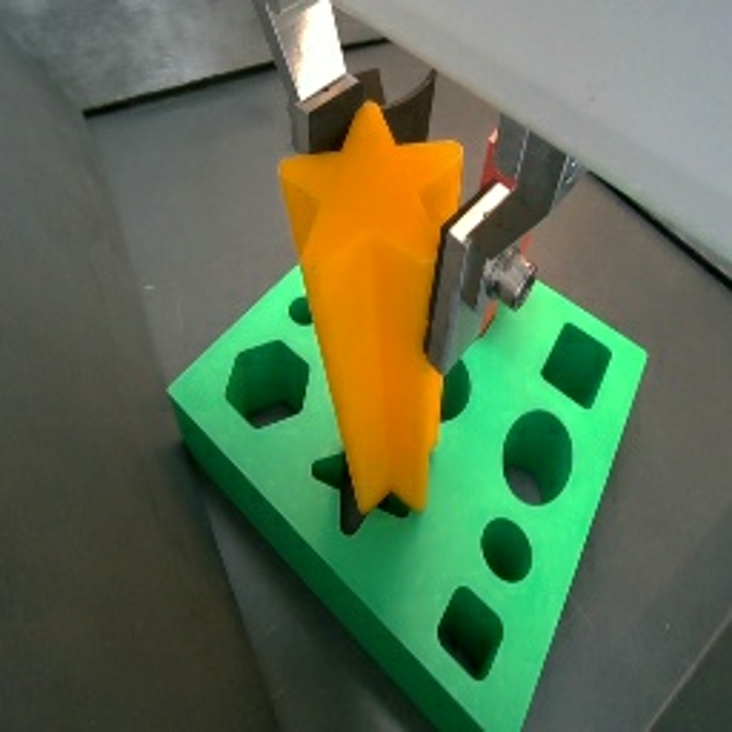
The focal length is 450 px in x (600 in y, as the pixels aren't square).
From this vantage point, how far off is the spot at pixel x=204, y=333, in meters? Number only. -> 0.362
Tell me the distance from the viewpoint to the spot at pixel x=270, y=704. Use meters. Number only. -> 0.235
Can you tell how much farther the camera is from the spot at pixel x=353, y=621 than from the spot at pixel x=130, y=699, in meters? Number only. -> 0.063
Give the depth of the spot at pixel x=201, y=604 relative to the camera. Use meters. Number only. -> 0.236
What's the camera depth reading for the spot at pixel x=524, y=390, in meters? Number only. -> 0.284
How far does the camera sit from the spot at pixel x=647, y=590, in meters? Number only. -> 0.279
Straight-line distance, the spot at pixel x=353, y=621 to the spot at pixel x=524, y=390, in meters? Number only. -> 0.149
